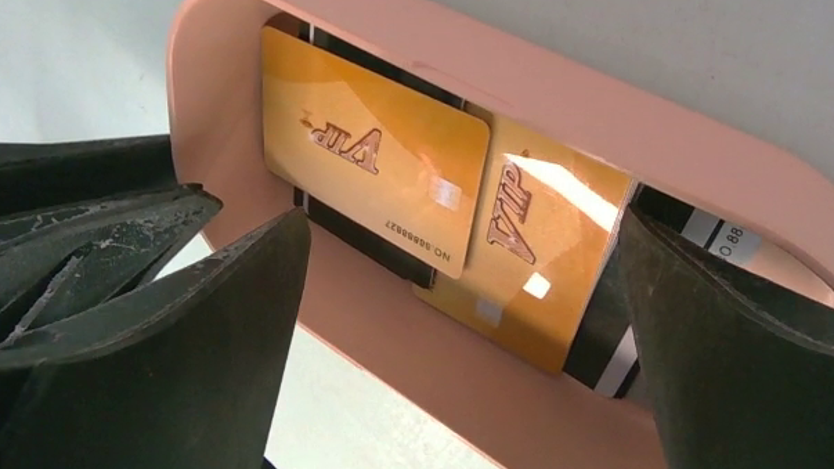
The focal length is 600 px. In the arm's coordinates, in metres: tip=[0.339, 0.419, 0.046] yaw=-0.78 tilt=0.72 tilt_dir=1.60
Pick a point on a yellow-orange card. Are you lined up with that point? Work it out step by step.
Yellow-orange card: pixel (383, 150)
Spot straight below the gripper: (495, 197)
Error right in the image ~ -0.036 m
Error up in the image ~ 0.007 m
Image right, in the arm's axes = (cos(yaw), sin(yaw)) = (cos(-0.78), sin(-0.78)) = (0.711, -0.703)
Image up, in the arm's axes = (-sin(yaw), cos(yaw)) = (0.703, 0.711)
Move = error right * image right + error up * image up = -0.036 * (0.711, -0.703) + 0.007 * (0.703, 0.711) = (-0.021, 0.030) m
Target = tip + move = (0.339, 0.419) + (-0.021, 0.030) = (0.318, 0.449) m
Length of the move = sqrt((-0.021)**2 + 0.030**2) = 0.037 m
Lined up (within 0.02 m)? 0.037 >= 0.02, so no
